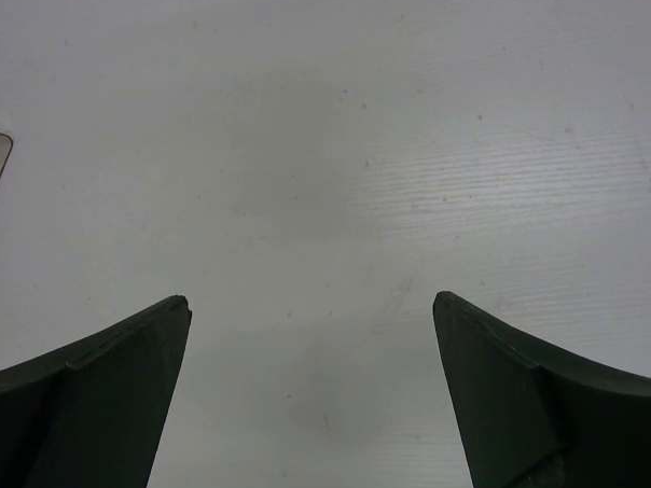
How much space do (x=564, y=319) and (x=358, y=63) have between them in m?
0.240

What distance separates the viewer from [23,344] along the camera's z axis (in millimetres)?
379

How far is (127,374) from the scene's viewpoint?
103mm

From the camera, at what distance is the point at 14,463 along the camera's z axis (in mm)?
67

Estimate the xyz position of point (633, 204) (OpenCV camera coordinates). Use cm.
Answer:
(20.9, -2.7, 28.7)

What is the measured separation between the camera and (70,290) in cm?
37.2

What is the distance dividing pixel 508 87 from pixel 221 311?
0.275 metres

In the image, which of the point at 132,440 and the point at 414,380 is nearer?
the point at 132,440

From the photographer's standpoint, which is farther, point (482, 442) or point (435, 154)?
point (435, 154)

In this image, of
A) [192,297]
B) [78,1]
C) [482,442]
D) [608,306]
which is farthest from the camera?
[78,1]

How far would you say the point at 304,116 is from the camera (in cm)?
33.5

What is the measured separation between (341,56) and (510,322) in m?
0.236

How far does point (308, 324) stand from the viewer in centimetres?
32.8

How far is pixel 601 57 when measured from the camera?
0.965 feet

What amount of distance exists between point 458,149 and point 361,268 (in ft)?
0.370

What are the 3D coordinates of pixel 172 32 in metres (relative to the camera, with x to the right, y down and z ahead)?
(-0.130, -0.180, 0.360)

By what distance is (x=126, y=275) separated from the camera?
36.1 centimetres

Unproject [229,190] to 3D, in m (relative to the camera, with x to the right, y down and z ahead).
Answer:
(-0.078, -0.044, 0.345)

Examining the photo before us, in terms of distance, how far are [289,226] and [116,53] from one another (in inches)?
8.70

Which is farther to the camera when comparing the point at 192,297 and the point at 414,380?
the point at 192,297

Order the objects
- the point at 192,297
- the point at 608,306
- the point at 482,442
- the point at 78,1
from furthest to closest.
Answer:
the point at 78,1
the point at 192,297
the point at 608,306
the point at 482,442

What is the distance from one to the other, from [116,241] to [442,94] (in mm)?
291

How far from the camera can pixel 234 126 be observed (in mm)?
346
